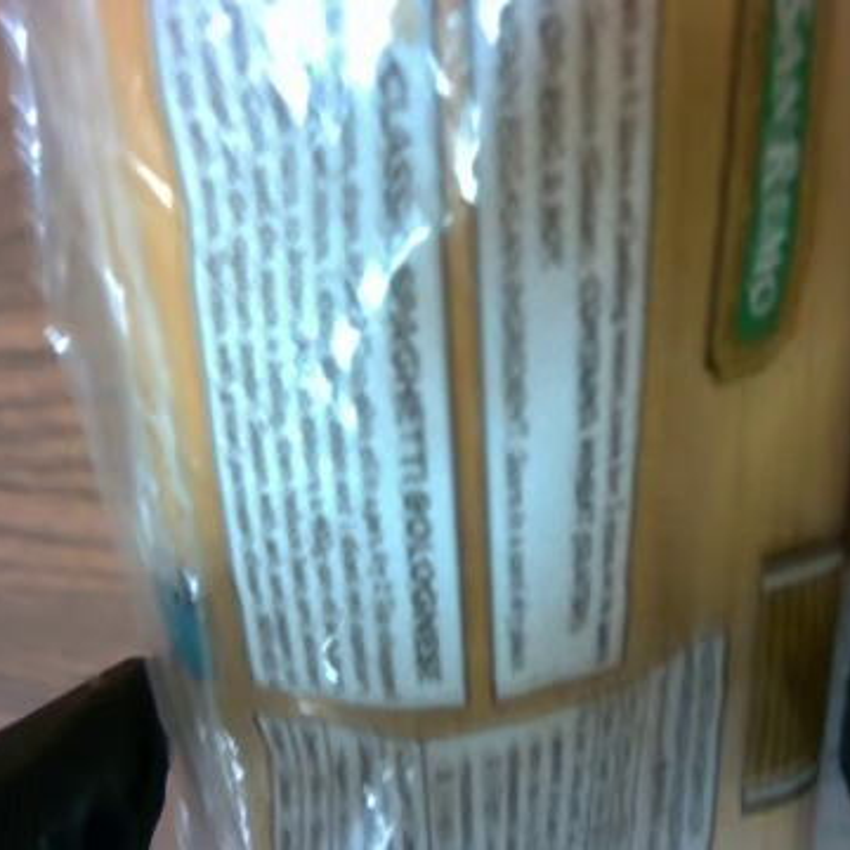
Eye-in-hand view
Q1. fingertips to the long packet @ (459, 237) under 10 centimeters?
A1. yes

